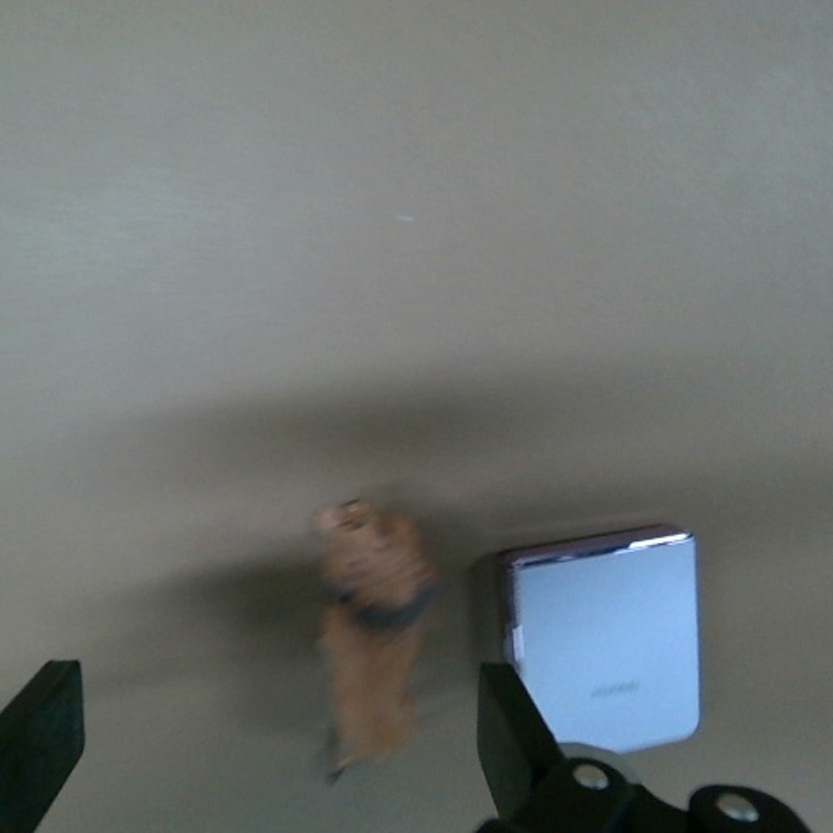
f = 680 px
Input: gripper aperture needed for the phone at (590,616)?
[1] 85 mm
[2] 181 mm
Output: 1
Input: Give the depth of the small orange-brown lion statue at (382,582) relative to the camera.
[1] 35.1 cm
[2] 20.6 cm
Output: 2
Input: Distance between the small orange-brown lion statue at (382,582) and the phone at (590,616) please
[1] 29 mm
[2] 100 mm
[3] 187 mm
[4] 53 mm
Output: 2
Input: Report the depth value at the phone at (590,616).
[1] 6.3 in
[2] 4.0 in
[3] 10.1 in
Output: 3
